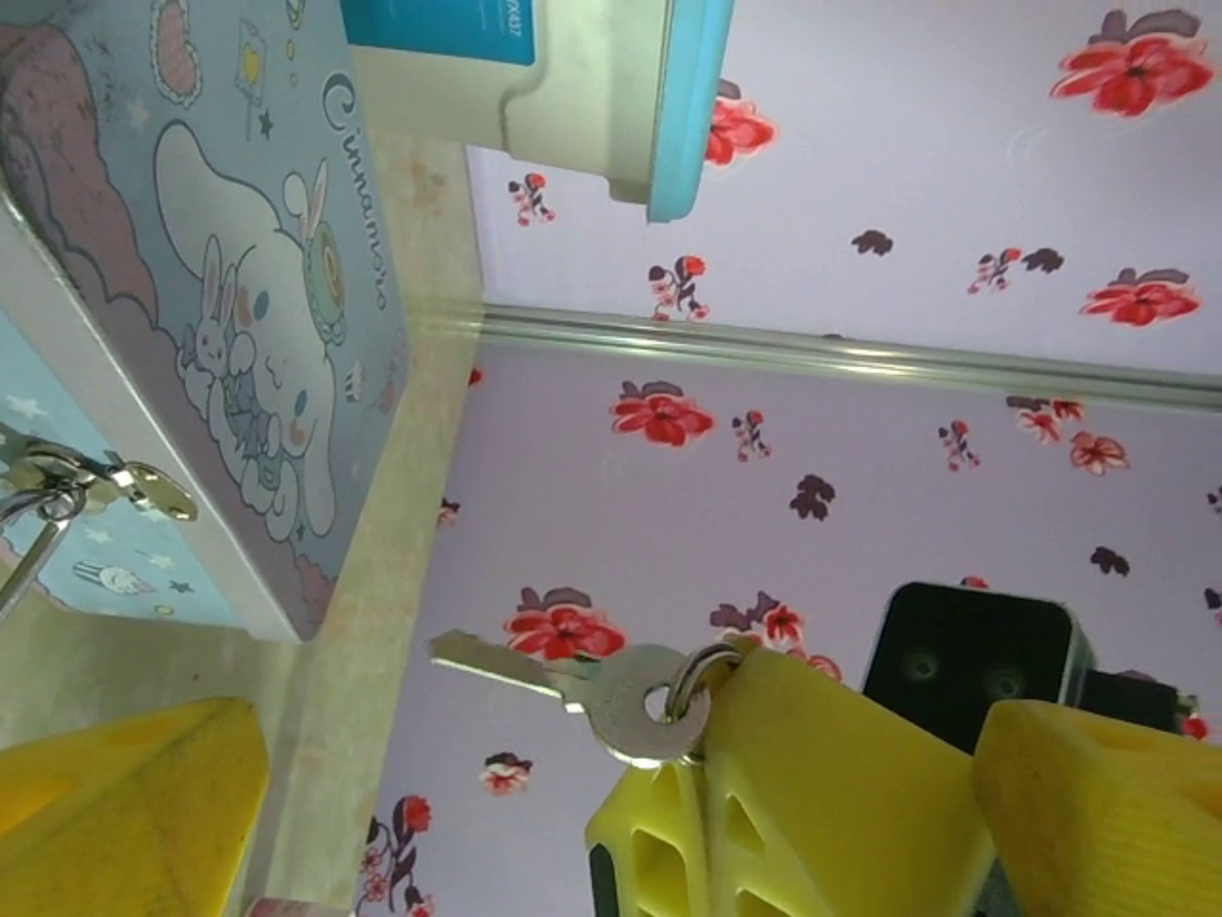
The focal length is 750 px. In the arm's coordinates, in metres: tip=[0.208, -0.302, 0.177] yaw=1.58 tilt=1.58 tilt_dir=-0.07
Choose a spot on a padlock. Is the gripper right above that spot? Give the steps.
Padlock: pixel (121, 490)
Going straight down, the gripper lands at: (619, 692)
Error right in the image ≈ -0.030 m
Error up in the image ≈ -0.065 m, after correcting for the viewing angle (in raw pixels, the point is above the landing spot)
Image right, in the arm's axes = (cos(yaw), sin(yaw)) = (cos(1.58), sin(1.58)) = (-0.009, 1.000)
Image up, in the arm's axes = (-sin(yaw), cos(yaw)) = (-1.000, -0.009)
Move = error right × image right + error up × image up = -0.030 × (-0.009, 1.000) + (-0.065) × (-1.000, -0.009) = (0.065, -0.029) m
Goal = tip + move = (0.208, -0.302) + (0.065, -0.029) = (0.273, -0.331) m
Distance to move = √(0.065² + (-0.029)²) = 0.071 m
Lined up (within 0.02 m)? 0.071 ≥ 0.02, so no
